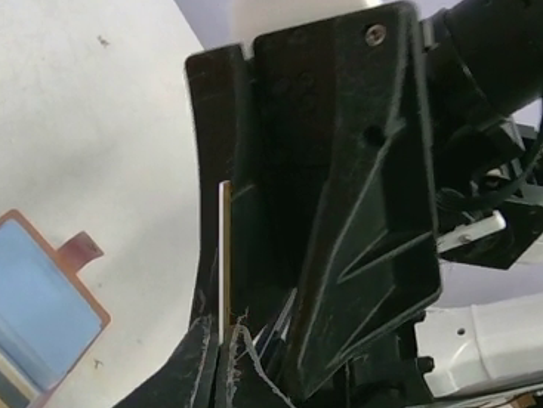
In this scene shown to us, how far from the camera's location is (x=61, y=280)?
386 millimetres

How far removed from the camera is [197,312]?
0.18 m

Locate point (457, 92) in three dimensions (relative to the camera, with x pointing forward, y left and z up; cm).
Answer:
(26.6, -8.1, 4.8)

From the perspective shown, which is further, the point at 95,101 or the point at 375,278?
the point at 95,101

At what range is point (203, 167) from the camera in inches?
8.34

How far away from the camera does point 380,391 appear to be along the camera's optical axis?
0.48m

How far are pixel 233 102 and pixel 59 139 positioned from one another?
28.6cm

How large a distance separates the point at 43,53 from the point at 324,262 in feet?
1.30

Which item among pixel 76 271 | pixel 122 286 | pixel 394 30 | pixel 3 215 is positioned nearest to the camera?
pixel 394 30

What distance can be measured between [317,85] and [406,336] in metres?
0.33

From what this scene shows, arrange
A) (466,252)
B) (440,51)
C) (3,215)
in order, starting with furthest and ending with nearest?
1. (3,215)
2. (466,252)
3. (440,51)

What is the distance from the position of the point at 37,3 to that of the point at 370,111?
415mm

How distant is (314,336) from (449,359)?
34.0 cm

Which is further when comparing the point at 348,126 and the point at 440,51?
the point at 440,51

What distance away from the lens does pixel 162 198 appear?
53.2 centimetres

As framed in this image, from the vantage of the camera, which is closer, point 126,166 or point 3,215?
point 3,215

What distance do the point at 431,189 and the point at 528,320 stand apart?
307 millimetres

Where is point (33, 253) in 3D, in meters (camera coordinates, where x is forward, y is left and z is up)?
(0.377, 0.158, -0.033)

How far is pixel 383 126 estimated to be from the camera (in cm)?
18.3

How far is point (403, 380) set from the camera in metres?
0.47

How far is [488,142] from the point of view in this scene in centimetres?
29.1

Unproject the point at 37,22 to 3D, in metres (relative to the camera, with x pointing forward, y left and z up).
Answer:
(0.491, 0.195, 0.150)

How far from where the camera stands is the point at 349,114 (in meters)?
0.19
